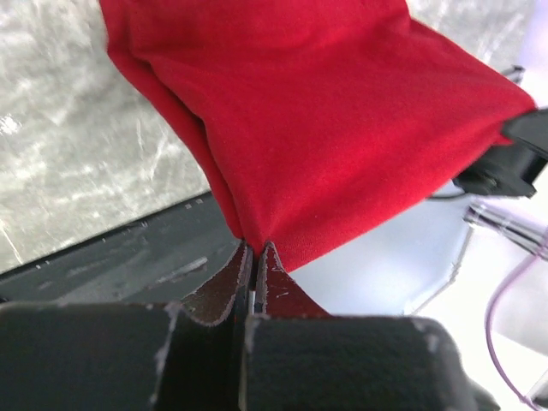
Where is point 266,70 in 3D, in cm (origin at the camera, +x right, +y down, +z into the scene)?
(-0.4, -9.2, 22.5)

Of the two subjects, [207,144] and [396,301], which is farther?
[396,301]

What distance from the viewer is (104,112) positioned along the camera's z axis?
0.228 m

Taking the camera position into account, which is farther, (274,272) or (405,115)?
(405,115)

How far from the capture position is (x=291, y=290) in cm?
8.9

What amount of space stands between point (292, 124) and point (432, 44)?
0.524 feet

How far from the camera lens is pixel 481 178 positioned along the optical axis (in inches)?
15.52

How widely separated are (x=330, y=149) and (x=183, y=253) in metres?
0.189

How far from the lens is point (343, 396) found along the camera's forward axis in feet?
0.094

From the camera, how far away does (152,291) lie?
31.2 cm

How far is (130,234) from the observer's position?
0.279 metres

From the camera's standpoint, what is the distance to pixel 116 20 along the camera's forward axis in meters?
0.203

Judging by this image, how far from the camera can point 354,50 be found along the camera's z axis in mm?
266

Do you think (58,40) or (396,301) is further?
(396,301)

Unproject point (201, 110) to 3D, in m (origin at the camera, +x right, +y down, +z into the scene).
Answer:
(-0.038, -0.052, 0.179)

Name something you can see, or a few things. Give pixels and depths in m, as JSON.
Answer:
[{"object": "cloth", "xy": [325, 120], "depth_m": 0.204}]

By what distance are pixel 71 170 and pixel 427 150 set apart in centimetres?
24.1

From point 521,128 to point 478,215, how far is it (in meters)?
0.562
